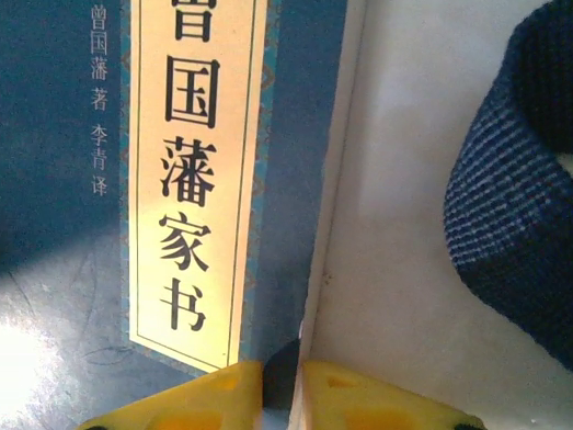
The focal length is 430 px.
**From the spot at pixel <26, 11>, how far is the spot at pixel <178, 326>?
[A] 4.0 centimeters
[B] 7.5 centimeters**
[B] 7.5 centimeters

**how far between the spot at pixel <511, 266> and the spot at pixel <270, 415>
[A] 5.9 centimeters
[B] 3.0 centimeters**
[A] 5.9 centimeters

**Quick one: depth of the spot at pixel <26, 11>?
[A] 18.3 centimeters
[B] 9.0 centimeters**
[B] 9.0 centimeters

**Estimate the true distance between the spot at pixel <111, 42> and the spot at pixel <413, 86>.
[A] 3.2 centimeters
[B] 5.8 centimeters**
[B] 5.8 centimeters

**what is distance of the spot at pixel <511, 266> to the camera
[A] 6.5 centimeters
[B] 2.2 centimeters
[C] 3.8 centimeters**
[A] 6.5 centimeters

